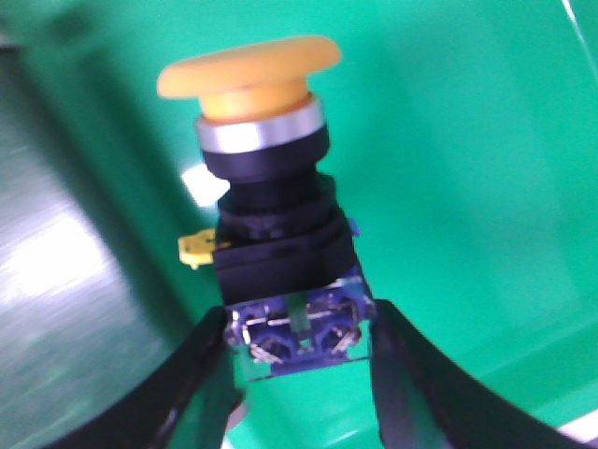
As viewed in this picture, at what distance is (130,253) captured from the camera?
0.532 feet

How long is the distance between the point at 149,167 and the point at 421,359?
16.2 cm

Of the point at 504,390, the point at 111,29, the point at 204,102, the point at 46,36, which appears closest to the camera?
the point at 204,102

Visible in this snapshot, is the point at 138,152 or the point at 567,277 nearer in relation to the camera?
the point at 138,152

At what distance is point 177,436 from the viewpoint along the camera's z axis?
0.212ft

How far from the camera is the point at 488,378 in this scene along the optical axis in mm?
239

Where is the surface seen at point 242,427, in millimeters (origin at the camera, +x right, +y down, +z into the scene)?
(-25, 98, 214)

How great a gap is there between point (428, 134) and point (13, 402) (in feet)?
0.660

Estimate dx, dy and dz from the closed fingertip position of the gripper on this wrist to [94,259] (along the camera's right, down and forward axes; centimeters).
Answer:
(-7.1, -1.6, 4.0)

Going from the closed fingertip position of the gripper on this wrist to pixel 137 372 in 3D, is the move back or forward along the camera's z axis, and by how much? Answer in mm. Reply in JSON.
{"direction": "forward", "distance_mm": 47}

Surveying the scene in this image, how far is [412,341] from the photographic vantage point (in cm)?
9.1

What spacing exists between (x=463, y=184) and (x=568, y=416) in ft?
0.393

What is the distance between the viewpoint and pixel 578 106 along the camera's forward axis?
22.1 cm

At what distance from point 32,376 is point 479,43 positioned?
0.228 meters

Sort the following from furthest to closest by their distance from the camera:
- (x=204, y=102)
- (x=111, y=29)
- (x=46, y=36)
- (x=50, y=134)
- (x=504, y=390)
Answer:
(x=504, y=390)
(x=111, y=29)
(x=46, y=36)
(x=50, y=134)
(x=204, y=102)

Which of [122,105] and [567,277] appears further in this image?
[567,277]

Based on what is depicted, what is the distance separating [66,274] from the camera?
157mm

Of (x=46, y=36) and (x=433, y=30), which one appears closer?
(x=46, y=36)

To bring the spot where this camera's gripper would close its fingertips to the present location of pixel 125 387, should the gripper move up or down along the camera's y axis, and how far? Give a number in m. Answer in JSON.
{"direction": "down", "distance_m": 0.030}

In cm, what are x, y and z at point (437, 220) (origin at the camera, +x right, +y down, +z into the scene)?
(7.0, 0.3, 22.6)

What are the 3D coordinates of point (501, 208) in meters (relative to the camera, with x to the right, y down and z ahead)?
(0.101, -0.003, 0.228)

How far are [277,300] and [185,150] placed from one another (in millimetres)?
129

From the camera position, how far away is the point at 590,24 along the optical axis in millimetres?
211

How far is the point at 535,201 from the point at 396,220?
0.069 meters

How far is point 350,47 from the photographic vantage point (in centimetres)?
21.1

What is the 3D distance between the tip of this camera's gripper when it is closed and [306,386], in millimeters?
137

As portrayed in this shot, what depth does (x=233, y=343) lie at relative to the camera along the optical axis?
10.2 centimetres
